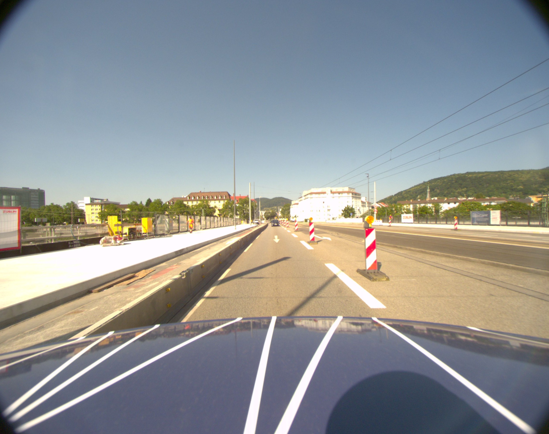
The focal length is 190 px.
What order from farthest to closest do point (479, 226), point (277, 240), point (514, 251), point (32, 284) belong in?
point (479, 226), point (277, 240), point (514, 251), point (32, 284)

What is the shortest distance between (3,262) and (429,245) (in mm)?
17141

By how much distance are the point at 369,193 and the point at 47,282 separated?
52081 mm

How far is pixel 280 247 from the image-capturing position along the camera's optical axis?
35.7 feet

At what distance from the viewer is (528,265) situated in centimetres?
527

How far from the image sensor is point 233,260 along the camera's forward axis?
784 cm

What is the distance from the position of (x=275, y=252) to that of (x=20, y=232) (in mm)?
10692

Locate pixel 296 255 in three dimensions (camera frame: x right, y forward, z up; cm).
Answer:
(94, 841, -165)

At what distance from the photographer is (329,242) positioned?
12030mm

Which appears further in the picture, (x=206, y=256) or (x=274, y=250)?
(x=274, y=250)

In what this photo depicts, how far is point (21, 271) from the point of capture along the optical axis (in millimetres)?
5820

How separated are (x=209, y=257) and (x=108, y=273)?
3546 mm

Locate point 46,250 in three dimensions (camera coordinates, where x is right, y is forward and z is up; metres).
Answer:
(-10.57, 9.00, -1.56)

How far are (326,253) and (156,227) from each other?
546 inches

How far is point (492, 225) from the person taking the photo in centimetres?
2500

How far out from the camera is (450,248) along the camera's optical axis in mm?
8130

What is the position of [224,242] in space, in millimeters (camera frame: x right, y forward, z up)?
(-3806, 14700, -1909)

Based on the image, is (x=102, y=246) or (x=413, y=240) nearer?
(x=102, y=246)

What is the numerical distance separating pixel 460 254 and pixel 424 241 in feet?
13.2

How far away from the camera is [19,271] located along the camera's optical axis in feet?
19.4

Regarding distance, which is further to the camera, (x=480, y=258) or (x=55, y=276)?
(x=480, y=258)

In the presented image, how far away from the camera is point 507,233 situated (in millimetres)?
17882

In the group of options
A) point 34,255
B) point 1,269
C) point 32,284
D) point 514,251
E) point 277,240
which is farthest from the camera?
point 277,240
